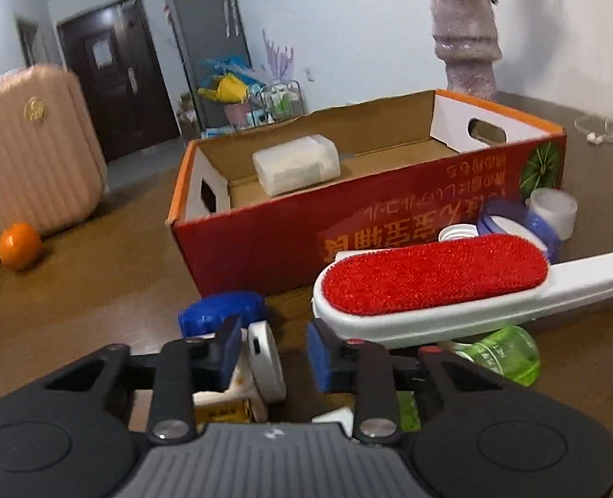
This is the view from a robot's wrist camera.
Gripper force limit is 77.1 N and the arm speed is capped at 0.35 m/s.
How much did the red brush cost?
I can't tell its price from the photo.
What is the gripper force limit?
The gripper force limit is 77.1 N.
How far is it from the green bottle at (501, 354) over to the white plastic container at (297, 164)?
28.4 centimeters.
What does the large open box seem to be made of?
It seems to be made of cardboard.
Judging from the image, how far is the red cardboard box at (278, 244) from the pink suitcase at (7, 164)?
40.5 centimeters.
Taking 9 centimeters as the threshold, is the green bottle at (501, 354) beyond it from the camera? Answer yes or no.
Yes.
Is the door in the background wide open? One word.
No
